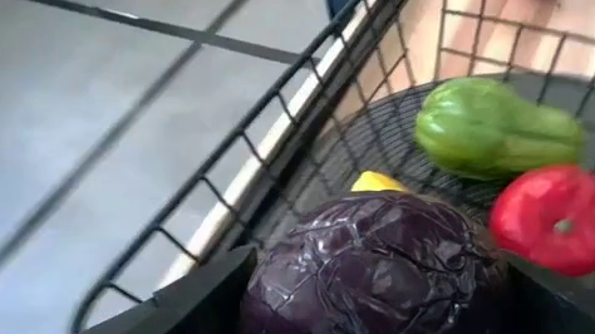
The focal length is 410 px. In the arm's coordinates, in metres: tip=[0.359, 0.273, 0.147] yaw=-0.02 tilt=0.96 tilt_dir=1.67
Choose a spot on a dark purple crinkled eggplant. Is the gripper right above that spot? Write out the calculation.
Dark purple crinkled eggplant: at (370, 300)
Spot straight below the gripper: (380, 267)
Gap right in the image ≈ -0.001 m
Gap up in the image ≈ -0.020 m
Image right, in the arm's axes = (cos(yaw), sin(yaw)) = (cos(-0.02), sin(-0.02)) = (1.000, -0.020)
Image up, in the arm's axes = (-sin(yaw), cos(yaw)) = (0.020, 1.000)
Move = gap right × image right + gap up × image up = -0.001 × (1.000, -0.020) + (-0.020) × (0.020, 1.000) = (-0.001, -0.020) m
Goal = tip + move = (0.359, 0.273) + (-0.001, -0.020) = (0.358, 0.253) m
Length of the move = √((-0.001)² + (-0.020)²) = 0.02002 m
Lined up (within 0.02 m)? 0.02002 ≥ 0.02, so no
